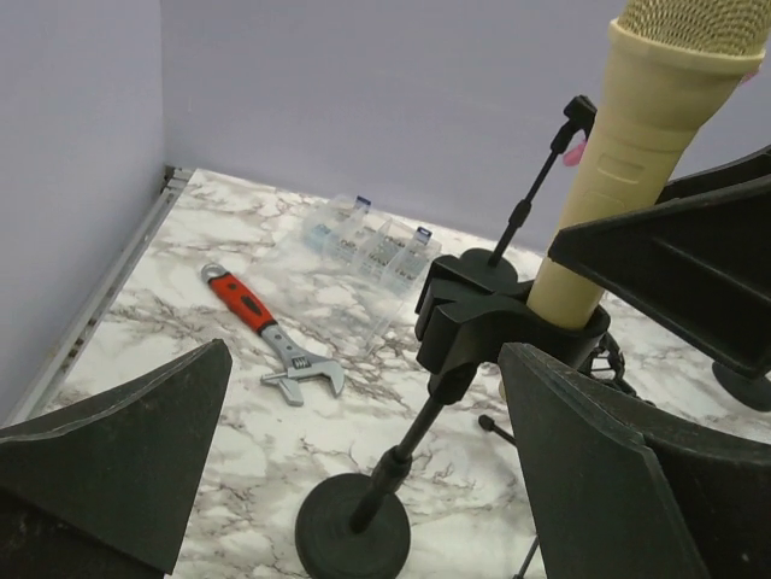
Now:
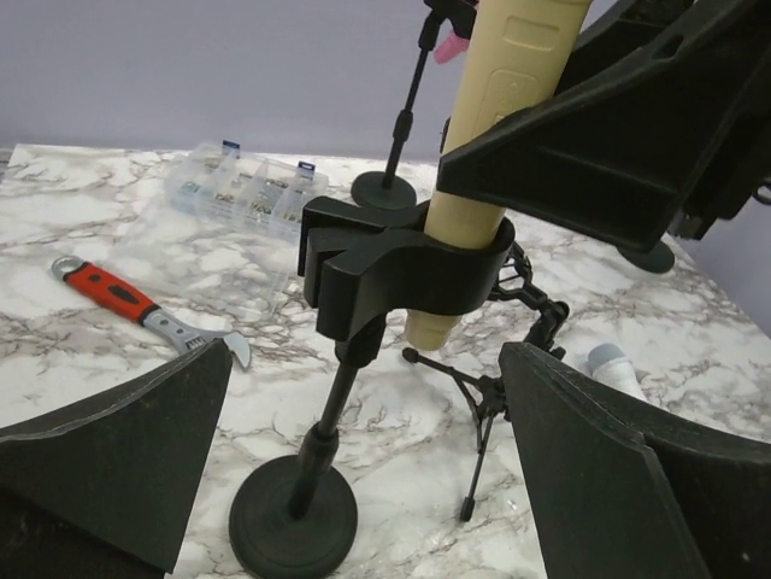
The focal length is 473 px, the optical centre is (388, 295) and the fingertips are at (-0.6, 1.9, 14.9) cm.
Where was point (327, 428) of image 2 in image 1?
[403, 453]
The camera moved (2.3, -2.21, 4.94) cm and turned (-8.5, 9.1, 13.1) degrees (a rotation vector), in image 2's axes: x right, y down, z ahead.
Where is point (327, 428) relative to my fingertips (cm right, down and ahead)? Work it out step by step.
In image 1: (403, 453)
Lens distortion: small
Corrected for the turn = (403, 453) rotated by (8.5, -9.1, -13.1) degrees = (355, 380)
Disparity in y = 380 - 428 = -48 px
Pixels from centre = 380 - 295 = 85 px
Depth = (focal length * move down - pixels from centre * move ahead) / disparity = (473 * (-2.21) - 85 * 4.94) / (-48) = (-1045.33 - 419.9) / (-48) = -1465.23 / (-48) = 30.5 cm
Right of the camera = (x - centre x) * depth / focal length = (327 - 388) * 30.5 / 473 = -3.9 cm
Down from the camera = (y - centre y) * depth / focal length = (428 - 295) * 30.5 / 473 = 8.6 cm
Offset = (right, down, depth) - fingertips = (-3.9, 8.6, 30.5) - (-0.6, 1.9, 14.9) = (-3.3, 6.7, 15.6) cm
Is that point where the fingertips would close? no
